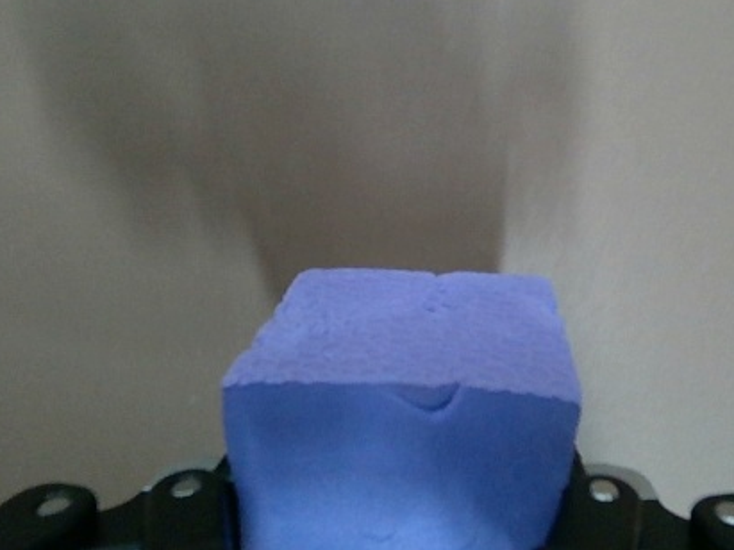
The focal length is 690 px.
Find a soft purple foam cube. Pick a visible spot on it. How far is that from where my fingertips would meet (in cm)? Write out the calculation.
Where the fingertips would meet: pixel (414, 449), depth ≈ 16.4 cm
Soft purple foam cube: pixel (402, 404), depth ≈ 11.2 cm
Ahead = object depth - fingertip depth = 11.2 - 16.4 = -5.2 cm
Right of the fingertips ≈ 0.1 cm
Down from the fingertips ≈ -2.7 cm
Distance = √(ahead² + right² + down²) = √((-5.2)² + 0.1² + (-2.7)²) = 5.9 cm
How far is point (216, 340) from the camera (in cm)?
20.4
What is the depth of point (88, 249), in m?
0.195
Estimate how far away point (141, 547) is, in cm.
10.0
